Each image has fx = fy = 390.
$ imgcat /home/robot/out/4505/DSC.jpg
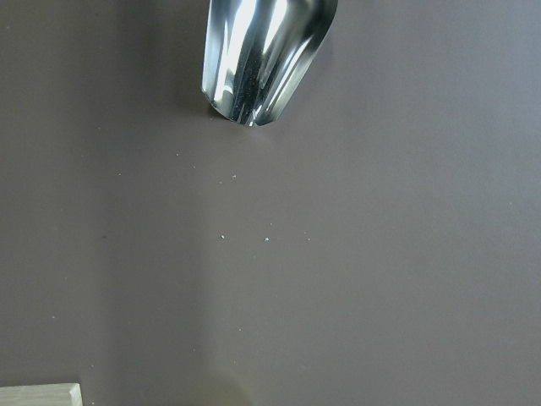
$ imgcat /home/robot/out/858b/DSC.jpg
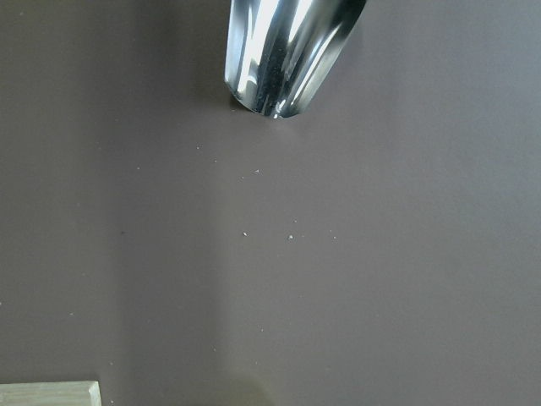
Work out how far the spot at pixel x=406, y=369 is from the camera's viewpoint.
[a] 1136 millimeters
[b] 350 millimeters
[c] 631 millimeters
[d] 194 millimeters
b
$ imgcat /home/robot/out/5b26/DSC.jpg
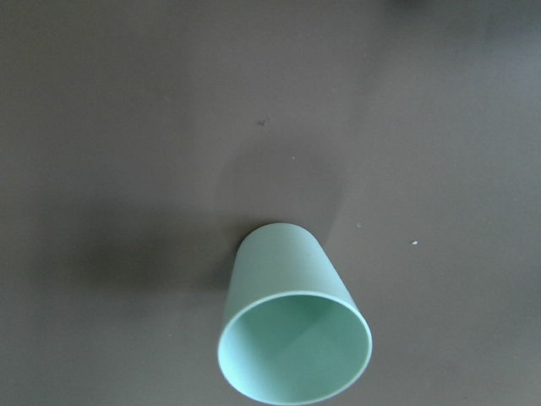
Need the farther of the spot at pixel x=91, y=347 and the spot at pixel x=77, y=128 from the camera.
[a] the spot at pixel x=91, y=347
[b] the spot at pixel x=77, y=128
a
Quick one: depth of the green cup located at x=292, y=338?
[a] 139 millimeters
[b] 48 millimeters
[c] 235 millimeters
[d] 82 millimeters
c
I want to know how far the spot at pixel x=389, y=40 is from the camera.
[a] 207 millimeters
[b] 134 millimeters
a
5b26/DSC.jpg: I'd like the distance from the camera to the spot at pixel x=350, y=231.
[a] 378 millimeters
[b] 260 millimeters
b
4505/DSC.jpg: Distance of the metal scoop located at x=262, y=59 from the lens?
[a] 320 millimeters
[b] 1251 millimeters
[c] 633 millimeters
a
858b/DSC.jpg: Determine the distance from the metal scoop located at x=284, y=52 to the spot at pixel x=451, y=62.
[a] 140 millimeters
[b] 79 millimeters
a
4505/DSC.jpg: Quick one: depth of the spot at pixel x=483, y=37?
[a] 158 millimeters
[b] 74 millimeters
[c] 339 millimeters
c
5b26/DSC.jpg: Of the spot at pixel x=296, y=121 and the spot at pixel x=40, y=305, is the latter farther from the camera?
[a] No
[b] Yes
b
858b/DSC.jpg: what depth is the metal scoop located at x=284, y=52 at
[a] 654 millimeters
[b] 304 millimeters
b
